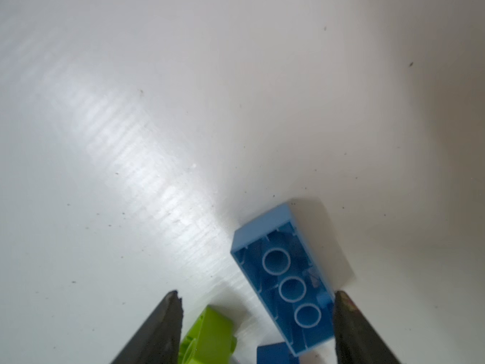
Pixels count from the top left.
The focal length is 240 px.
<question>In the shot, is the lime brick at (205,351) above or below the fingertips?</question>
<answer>below</answer>
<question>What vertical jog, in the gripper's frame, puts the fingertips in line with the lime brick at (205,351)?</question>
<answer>4.0 centimeters down</answer>
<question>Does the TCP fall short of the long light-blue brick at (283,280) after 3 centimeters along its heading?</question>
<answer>nope</answer>
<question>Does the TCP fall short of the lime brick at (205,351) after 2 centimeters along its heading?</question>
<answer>nope</answer>
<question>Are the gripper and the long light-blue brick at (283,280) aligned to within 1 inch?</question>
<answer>yep</answer>
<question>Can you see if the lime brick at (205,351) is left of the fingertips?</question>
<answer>yep</answer>
